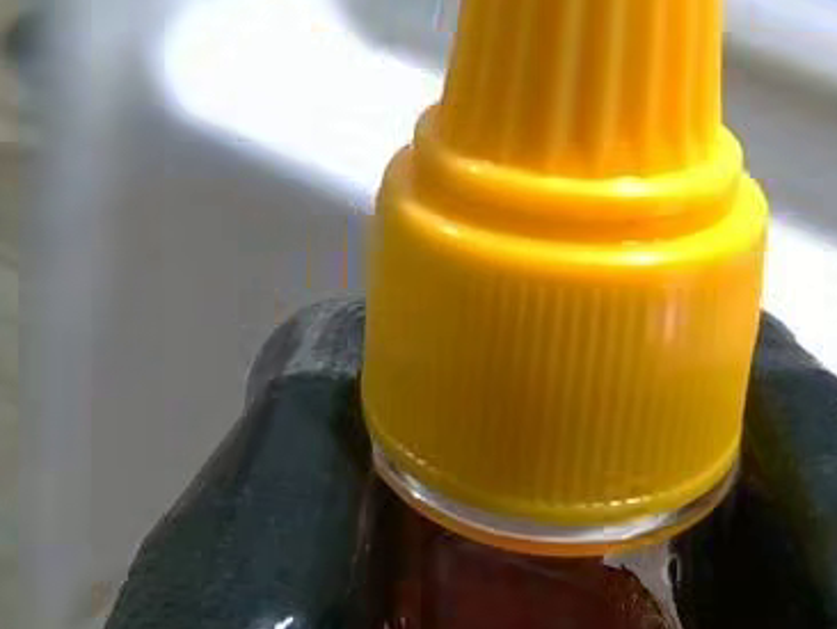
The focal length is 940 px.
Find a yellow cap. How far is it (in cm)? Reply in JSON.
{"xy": [566, 248], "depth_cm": 5.6}
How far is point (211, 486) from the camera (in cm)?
6.4
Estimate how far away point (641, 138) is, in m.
0.057
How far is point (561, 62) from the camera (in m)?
0.056
